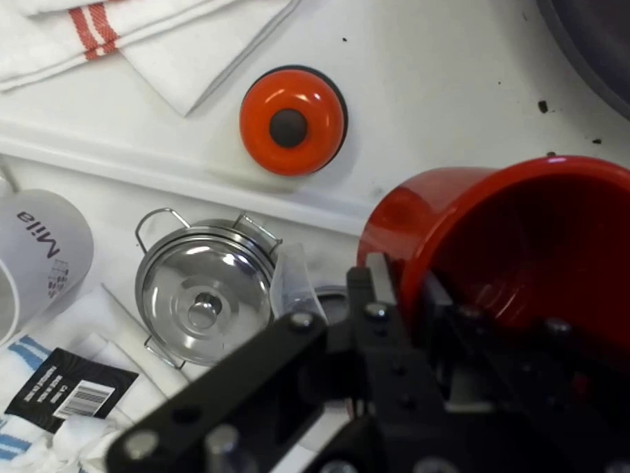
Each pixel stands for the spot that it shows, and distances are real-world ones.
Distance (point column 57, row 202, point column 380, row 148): 23.0 centimeters
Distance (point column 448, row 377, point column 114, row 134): 29.7 centimeters
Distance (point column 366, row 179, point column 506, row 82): 10.6 centimeters
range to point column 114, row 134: 34.9 centimeters
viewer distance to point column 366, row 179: 34.9 centimeters
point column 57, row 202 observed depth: 35.8 centimeters
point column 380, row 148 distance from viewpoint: 34.2 centimeters
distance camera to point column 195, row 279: 33.6 centimeters
